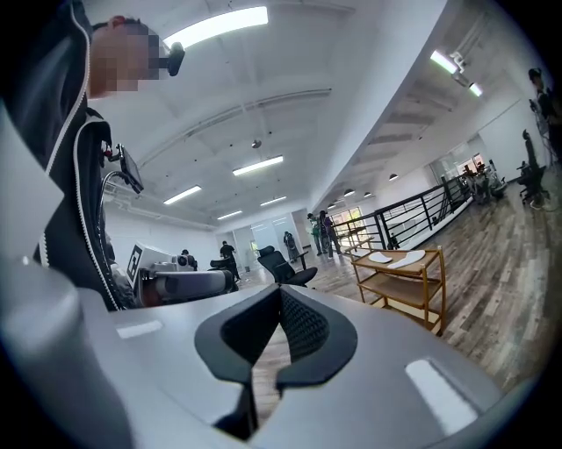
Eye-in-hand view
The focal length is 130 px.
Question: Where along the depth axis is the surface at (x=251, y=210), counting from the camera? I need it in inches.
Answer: Depth: 244.5 in.

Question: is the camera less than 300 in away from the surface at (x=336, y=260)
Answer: Yes

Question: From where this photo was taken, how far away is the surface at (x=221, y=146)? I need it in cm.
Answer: I'd estimate 293.3 cm.

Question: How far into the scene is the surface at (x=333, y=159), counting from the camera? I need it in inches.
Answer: Roughly 120.5 in from the viewpoint.

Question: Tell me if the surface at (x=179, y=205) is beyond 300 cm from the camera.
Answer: Yes

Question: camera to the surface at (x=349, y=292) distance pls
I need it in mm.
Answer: That's 1707 mm.

